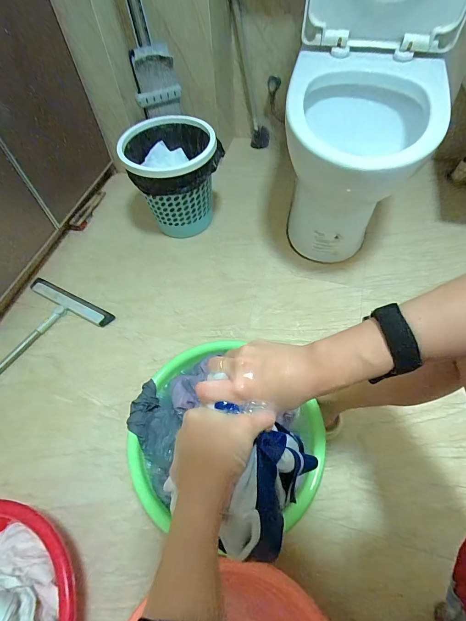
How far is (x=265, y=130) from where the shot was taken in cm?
119.3

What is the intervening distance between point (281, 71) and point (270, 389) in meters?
1.206

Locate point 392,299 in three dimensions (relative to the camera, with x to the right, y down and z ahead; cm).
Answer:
(44.4, -3.0, 84.2)

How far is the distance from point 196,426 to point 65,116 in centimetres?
119.8

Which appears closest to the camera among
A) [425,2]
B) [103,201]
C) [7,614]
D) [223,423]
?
[223,423]

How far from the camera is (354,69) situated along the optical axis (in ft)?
2.449

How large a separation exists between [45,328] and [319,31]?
1055mm

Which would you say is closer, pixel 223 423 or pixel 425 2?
pixel 223 423

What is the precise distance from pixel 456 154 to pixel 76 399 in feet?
4.623

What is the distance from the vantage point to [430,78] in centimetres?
75.0

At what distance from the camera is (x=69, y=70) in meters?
0.917

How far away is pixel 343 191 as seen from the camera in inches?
26.08

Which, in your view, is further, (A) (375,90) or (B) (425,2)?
(A) (375,90)

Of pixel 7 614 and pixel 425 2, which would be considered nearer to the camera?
pixel 7 614

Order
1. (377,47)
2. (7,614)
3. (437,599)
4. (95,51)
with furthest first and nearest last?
(95,51)
(377,47)
(437,599)
(7,614)

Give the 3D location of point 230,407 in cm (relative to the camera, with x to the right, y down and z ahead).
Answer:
(-0.3, 9.4, 29.3)

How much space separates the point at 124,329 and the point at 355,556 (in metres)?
0.724

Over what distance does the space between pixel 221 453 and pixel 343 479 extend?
49.9 centimetres

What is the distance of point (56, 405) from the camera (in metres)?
0.736

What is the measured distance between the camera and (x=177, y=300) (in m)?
0.884

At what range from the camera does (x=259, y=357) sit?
0.306 metres

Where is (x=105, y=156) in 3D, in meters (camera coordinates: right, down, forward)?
(-0.482, -0.581, 1.143)

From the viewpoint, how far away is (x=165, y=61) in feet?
2.824
